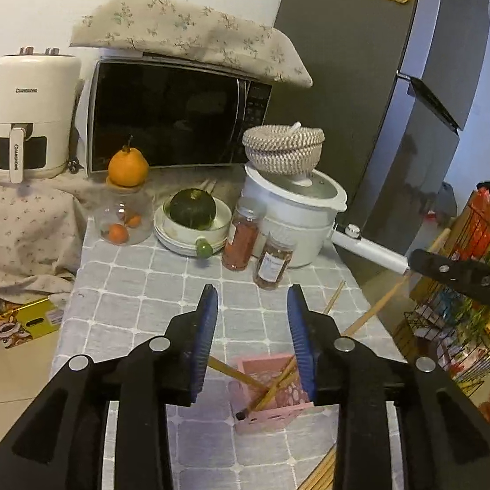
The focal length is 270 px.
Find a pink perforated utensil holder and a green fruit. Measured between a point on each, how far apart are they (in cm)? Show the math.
Pink perforated utensil holder: at (268, 365), depth: about 30.6 cm
Green fruit: at (191, 207), depth: about 56.2 cm
Gap in the image plane: about 25.8 cm
Depth gap = 56.2 - 30.6 = 25.6 cm
Distance = sqrt(gap in the image plane^2 + depth gap^2) = sqrt(25.8^2 + 25.6^2) = 36.3 cm
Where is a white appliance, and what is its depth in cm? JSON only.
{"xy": [41, 155], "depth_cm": 47.0}
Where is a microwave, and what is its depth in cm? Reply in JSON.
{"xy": [187, 113], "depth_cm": 59.0}
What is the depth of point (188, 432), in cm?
27.4
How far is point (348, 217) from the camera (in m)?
0.780
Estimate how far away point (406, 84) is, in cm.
55.9
